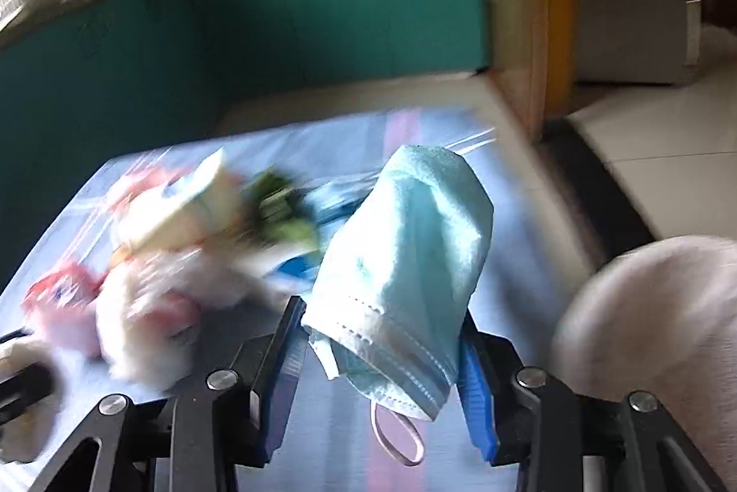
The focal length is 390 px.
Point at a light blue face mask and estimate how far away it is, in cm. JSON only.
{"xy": [410, 266], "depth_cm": 9.8}
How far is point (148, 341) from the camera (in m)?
0.18
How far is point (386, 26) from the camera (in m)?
1.55
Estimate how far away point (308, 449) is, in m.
0.16
